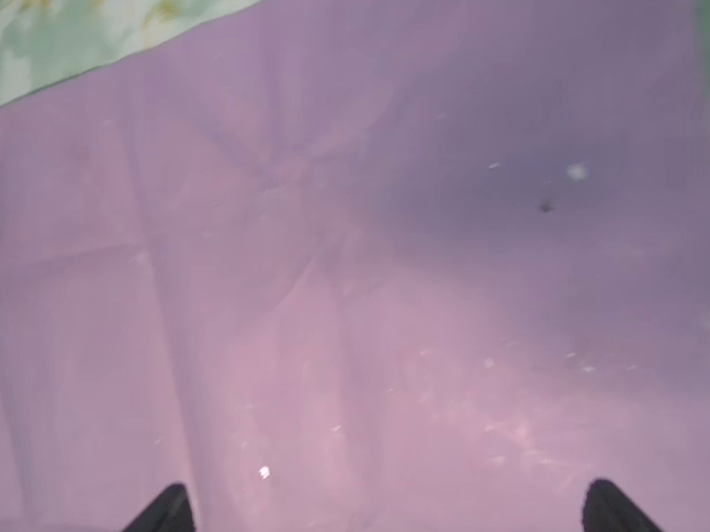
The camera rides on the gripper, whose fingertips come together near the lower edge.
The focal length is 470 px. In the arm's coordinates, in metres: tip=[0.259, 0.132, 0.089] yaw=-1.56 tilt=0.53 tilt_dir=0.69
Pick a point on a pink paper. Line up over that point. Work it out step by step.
Pink paper: at (327, 265)
Spot straight below the gripper: (452, 382)
Offset right in the image: about -0.048 m
Offset up in the image: about 0.037 m
Image right, in the arm's axes = (cos(yaw), sin(yaw)) = (cos(-1.56), sin(-1.56)) = (0.011, -1.000)
Image up, in the arm's axes = (-sin(yaw), cos(yaw)) = (1.000, 0.011)
Move = offset right * image right + offset up * image up = -0.048 * (0.011, -1.000) + 0.037 * (1.000, 0.011) = (0.036, 0.048) m
Goal = tip + move = (0.259, 0.132) + (0.036, 0.048) = (0.295, 0.180) m
Distance to move = sqrt(0.036^2 + 0.048^2) = 0.060 m
Lined up to begin with (within 0.02 m)? 0.060 >= 0.02, so no
